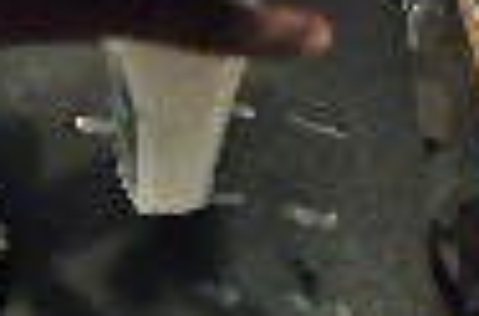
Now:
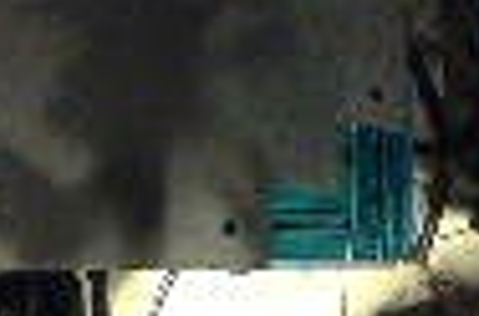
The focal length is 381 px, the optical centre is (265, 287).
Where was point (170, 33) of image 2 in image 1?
out of view
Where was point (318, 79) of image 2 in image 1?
out of view
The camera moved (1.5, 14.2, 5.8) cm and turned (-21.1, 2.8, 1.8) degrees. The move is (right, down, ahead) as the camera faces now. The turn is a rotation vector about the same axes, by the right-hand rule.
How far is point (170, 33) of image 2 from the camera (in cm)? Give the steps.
Same point in image 1: out of view, so can't triangulate
Depth ≈ 18.9 cm
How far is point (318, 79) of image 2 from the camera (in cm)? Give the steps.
Same point in image 1: out of view, so can't triangulate
Depth ≈ 21.9 cm
